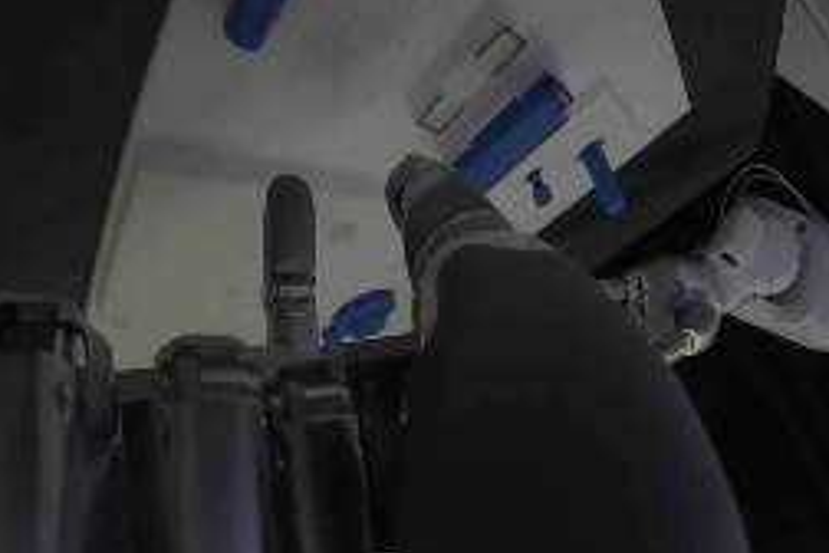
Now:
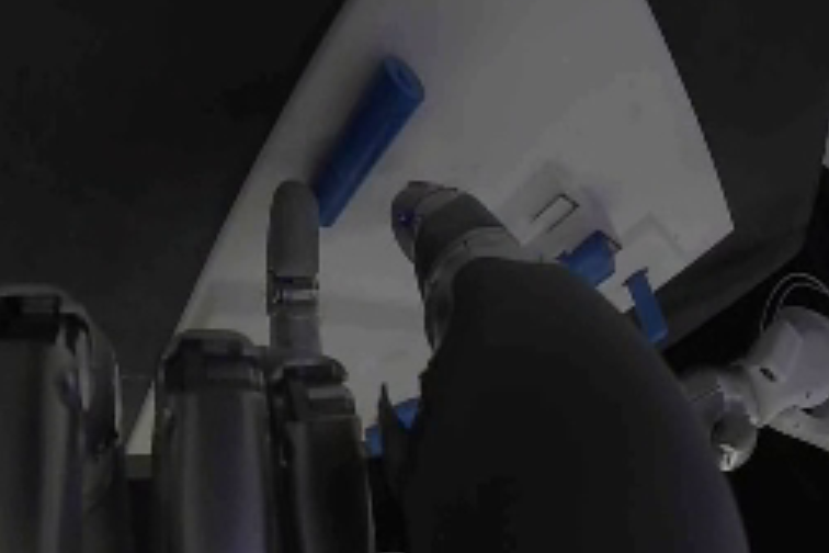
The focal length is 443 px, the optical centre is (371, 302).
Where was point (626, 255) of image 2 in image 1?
[579, 113]
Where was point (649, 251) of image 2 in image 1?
[604, 117]
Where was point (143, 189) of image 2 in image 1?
[57, 32]
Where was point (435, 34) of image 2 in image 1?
out of view
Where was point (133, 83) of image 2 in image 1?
out of view
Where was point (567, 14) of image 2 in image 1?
out of view
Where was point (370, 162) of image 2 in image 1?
out of view
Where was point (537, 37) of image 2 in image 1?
out of view
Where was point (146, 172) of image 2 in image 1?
[60, 12]
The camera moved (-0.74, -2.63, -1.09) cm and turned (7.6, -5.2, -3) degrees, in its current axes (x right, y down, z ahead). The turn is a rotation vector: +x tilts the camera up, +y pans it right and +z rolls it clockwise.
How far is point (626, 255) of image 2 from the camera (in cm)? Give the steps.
Match in image 1: (579, 113)
Lens distortion: too large to triangulate
Depth by eye ≈ 27.1 cm
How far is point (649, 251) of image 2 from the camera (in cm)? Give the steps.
Match in image 1: (604, 117)
Lens distortion: too large to triangulate
Depth by eye ≈ 28.2 cm
